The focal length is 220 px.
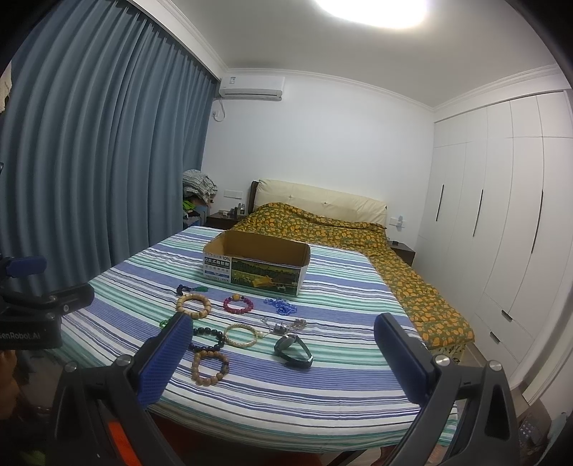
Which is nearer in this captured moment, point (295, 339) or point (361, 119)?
point (295, 339)

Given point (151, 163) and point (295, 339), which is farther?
point (151, 163)

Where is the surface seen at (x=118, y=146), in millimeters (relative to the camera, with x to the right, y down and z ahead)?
(-1195, -737, 1151)

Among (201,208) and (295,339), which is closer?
(295,339)

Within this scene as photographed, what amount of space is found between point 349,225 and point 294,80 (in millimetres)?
2076

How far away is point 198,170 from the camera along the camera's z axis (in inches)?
104.17

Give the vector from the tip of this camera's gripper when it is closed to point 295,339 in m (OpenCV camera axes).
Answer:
(0.023, 0.134, 0.257)

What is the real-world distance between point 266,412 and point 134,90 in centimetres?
198.4

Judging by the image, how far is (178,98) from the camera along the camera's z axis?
5.330 ft

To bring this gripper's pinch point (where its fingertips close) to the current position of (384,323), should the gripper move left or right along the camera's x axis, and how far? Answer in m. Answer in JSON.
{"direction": "right", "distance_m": 0.050}

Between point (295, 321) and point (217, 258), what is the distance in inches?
10.44

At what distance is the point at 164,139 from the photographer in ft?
5.505

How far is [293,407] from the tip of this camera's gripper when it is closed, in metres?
0.236

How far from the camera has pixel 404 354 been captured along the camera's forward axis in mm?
76

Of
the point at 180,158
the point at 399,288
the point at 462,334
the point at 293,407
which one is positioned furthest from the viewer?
the point at 180,158

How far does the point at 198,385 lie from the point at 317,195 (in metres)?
2.525

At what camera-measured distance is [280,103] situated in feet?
7.976

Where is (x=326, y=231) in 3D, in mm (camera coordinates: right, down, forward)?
(489, -181, 2401)

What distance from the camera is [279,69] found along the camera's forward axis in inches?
88.54

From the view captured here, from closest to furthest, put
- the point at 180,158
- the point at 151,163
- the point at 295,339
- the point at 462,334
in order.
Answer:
1. the point at 295,339
2. the point at 462,334
3. the point at 151,163
4. the point at 180,158

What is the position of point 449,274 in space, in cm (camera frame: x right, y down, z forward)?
(182.2, 28.8, 187.3)

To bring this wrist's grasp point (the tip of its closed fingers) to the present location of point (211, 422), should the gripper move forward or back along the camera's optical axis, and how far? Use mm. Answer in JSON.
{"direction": "forward", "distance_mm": 92}

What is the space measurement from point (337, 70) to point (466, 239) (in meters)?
2.477

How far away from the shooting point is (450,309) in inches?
42.55

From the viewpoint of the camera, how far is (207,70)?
74.92 inches

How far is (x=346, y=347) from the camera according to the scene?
15.83 inches

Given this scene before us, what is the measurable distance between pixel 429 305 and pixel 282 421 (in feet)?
4.318
